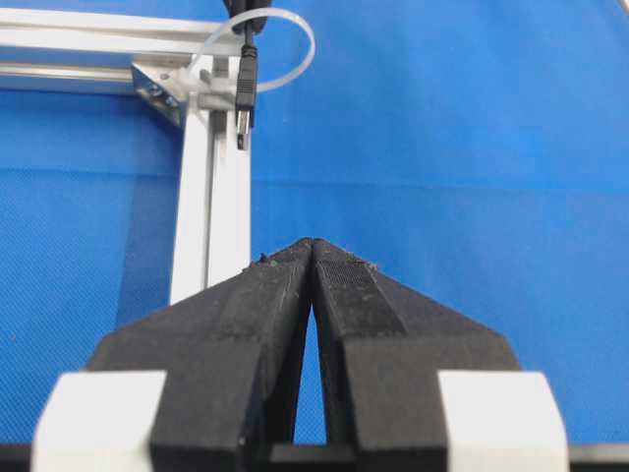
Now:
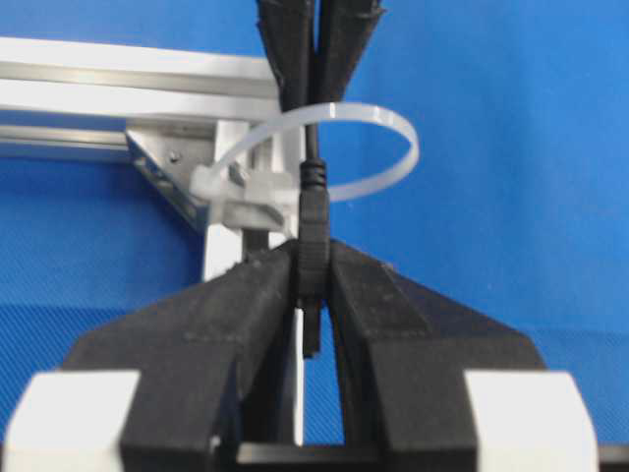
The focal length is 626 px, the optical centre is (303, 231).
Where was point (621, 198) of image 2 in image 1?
[474, 116]
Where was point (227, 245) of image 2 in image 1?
[200, 120]
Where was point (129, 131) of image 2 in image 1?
[132, 63]
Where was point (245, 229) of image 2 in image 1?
[212, 109]
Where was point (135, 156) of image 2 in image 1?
[136, 85]
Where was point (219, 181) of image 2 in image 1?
[194, 77]
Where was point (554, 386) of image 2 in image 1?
on the gripper
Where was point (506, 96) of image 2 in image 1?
[393, 59]
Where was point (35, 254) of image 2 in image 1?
[70, 144]
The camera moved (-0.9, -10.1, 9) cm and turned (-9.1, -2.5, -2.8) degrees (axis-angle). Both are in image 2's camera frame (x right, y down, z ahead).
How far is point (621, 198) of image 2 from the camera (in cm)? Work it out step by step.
In image 1: (474, 116)
Lens distortion: small
Without the rotation = (474, 116) rotated by (9.1, 2.5, 2.8) degrees = (520, 17)
Shift in y = 17 - 198 = -181 px
Pixels from centre = 17 - 231 = -214 px
Depth = (focal length * move down - pixels from centre * move ahead) / shift = (626 * (-10.1) - (-214) * 9) / (-181) = (-6322.6 - (-1926)) / (-181) = -4396.6 / (-181) = 24.3 cm
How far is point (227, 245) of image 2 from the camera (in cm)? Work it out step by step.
In image 1: (200, 120)
Lens distortion: small
Without the rotation = (200, 120) rotated by (9.1, 2.5, 2.8) degrees = (232, 10)
Shift in y = 10 - 245 = -235 px
Pixels from centre = 10 - 231 = -221 px
Depth = (focal length * move down - pixels from centre * move ahead) / shift = (626 * (-10.1) - (-221) * 9) / (-235) = (-6322.6 - (-1989)) / (-235) = -4333.6 / (-235) = 18.4 cm
